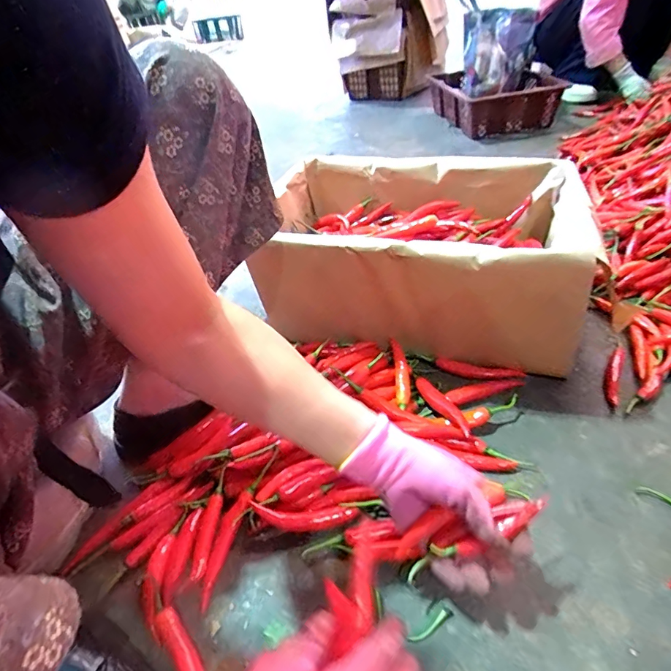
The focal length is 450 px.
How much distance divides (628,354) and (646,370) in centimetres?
5.0

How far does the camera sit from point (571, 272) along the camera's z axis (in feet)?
1.61

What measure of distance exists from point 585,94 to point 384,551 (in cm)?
194.9

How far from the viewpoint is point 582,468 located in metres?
0.54

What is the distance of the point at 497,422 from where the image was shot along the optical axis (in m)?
0.60

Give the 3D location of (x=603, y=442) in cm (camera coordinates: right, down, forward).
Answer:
(33.1, 13.2, 56.0)

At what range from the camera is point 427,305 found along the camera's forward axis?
635 mm

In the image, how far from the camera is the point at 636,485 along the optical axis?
51.2 cm

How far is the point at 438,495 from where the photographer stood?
0.39 meters

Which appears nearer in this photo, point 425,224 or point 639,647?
point 639,647

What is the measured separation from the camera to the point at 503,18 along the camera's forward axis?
60.89 inches

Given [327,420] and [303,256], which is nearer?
[327,420]

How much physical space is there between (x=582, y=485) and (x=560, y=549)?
0.296 feet

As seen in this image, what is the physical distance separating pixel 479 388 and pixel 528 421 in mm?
78

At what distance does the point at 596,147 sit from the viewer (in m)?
1.26

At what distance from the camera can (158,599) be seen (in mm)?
462

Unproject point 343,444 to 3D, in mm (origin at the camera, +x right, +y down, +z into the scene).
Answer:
(7, 94, 389)

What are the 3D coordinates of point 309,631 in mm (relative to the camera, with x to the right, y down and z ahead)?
(-18, 201, 308)

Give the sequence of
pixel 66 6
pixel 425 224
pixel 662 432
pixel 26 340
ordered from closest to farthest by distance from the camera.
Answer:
pixel 66 6
pixel 26 340
pixel 662 432
pixel 425 224

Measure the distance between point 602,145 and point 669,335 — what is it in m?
0.81

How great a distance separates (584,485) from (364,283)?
36.6cm

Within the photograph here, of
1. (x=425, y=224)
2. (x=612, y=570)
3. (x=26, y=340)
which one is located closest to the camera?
(x=26, y=340)
